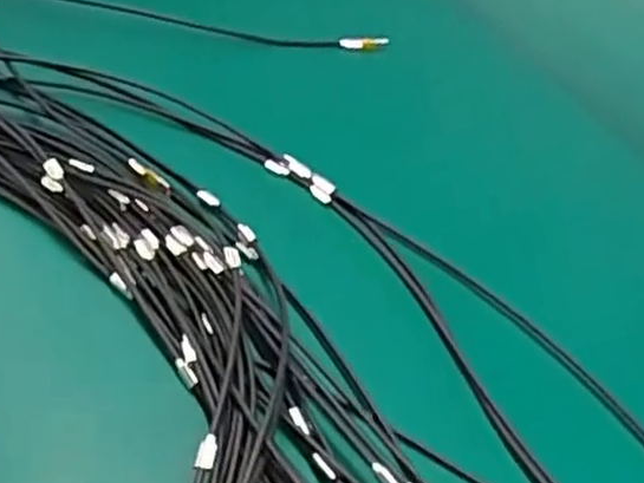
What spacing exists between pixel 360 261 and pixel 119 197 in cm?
15.7

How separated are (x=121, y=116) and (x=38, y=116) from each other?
0.06 m

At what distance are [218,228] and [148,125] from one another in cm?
11.9

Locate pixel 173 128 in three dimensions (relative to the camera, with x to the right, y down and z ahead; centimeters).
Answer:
(-10.5, -7.9, 59.9)

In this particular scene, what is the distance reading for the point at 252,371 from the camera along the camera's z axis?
453 millimetres

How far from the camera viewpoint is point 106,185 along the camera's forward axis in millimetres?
526

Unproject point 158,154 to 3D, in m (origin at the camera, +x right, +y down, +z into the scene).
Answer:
(-0.112, -0.059, 0.585)

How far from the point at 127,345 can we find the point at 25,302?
79 mm

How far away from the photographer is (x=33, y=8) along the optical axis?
2.225 feet

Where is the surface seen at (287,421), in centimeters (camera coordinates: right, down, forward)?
(-1.8, 9.0, 42.7)

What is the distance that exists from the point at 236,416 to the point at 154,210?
16.7 centimetres

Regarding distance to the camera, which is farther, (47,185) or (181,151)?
(181,151)

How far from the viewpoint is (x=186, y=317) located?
0.46 metres

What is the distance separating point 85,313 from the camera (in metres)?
0.49

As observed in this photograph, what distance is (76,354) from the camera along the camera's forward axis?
1.591 ft

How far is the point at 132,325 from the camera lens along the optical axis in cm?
47.4

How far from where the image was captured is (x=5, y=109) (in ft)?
1.89

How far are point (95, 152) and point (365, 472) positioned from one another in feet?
0.93

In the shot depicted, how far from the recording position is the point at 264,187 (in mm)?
577
